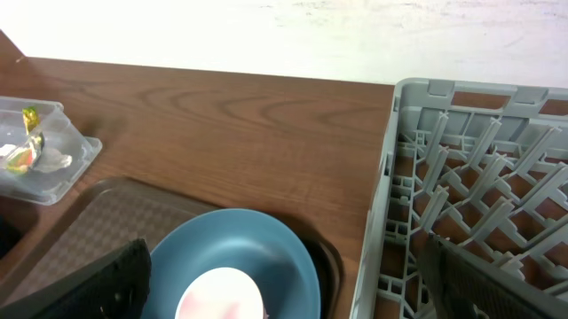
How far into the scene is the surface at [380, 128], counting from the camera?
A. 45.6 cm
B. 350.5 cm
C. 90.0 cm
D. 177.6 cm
A
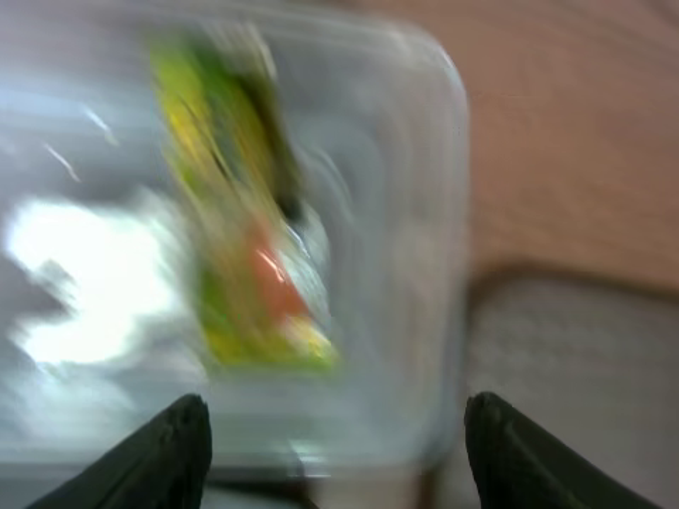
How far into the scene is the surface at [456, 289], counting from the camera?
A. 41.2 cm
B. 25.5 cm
B
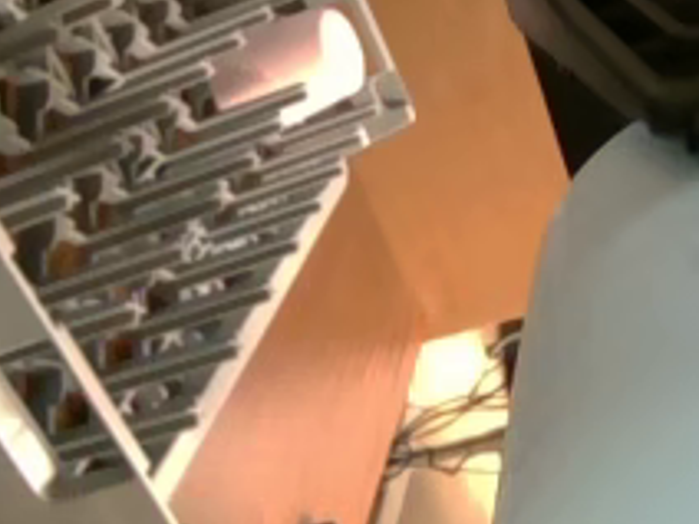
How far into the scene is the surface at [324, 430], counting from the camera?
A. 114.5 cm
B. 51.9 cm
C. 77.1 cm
C
